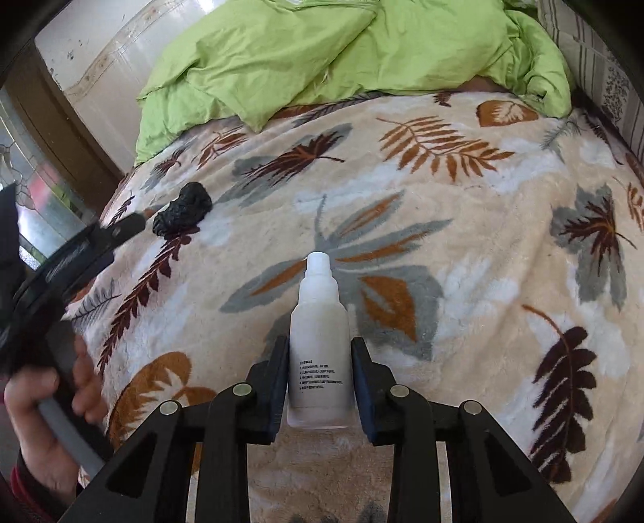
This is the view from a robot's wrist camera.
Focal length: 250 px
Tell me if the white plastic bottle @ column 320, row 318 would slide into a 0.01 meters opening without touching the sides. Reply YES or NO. NO
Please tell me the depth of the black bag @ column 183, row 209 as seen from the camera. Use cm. 22.8 centimeters
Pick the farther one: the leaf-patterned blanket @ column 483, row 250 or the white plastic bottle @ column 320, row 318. the leaf-patterned blanket
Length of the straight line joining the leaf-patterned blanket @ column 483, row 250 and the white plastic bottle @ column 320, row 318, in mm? 123 millimeters
